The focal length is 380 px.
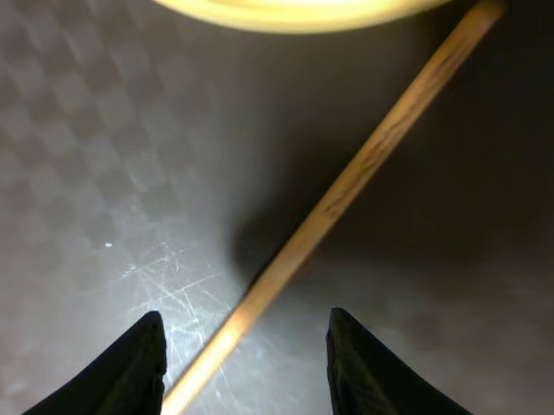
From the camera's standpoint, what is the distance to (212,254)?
12.5cm

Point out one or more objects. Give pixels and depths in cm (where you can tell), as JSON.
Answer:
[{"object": "yellow plate", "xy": [300, 10]}, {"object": "chopstick", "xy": [358, 186], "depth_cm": 12.0}]

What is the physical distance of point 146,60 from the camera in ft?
0.392

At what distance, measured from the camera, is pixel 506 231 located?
0.392 ft

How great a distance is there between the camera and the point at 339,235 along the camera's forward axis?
0.122m

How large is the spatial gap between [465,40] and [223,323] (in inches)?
4.55

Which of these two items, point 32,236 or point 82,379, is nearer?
point 82,379

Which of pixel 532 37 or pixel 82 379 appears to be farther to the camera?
pixel 532 37

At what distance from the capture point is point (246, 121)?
12.0cm

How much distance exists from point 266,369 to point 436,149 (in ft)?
0.296

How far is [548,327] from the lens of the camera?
122 mm

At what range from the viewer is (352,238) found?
0.400ft

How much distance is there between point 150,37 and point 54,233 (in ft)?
0.251

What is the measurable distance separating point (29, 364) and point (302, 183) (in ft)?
0.404

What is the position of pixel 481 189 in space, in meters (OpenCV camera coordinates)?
(0.061, -0.005, 0.119)

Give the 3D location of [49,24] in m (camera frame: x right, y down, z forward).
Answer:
(-0.078, -0.063, 0.120)

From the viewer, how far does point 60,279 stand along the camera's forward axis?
0.129 meters
